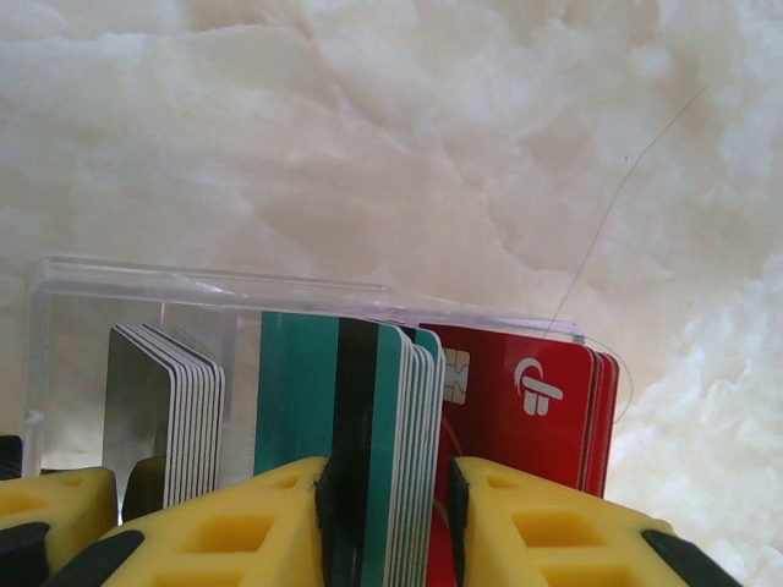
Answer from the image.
Question: Which way, right or left, should the view swing so the shot moves off the red cards at (526, 391) and onto the teal credit cards at (300, 391)?
A) right B) left
Answer: B) left

Question: If the red cards at (526, 391) is struck on the side facing away from the teal credit cards at (300, 391), which way does it get knocked from the camera's view, right or left?
A) left B) right
Answer: A) left

Question: A person stands in front of the camera, facing it. Which of their hands, right or left, is farther from the grey cards at (171, 391)?
A) right B) left
Answer: B) left

